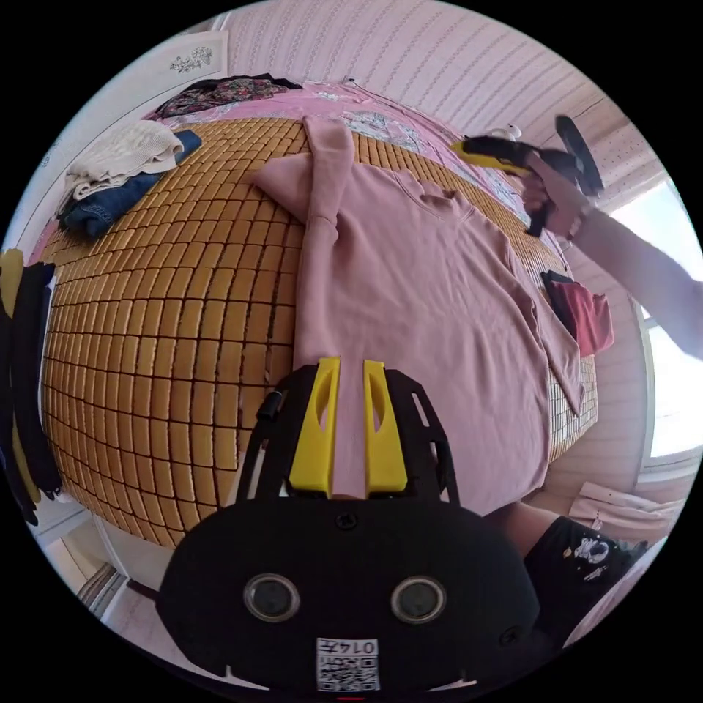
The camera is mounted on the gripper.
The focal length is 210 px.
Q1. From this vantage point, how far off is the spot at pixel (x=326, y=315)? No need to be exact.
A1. Roughly 22 centimeters.

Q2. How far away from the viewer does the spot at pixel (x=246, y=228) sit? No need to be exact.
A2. Roughly 23 centimeters.

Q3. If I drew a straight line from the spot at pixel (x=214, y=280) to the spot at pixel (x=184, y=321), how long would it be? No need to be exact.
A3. Roughly 6 centimeters.

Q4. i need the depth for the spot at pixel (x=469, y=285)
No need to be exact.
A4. Roughly 32 centimeters.

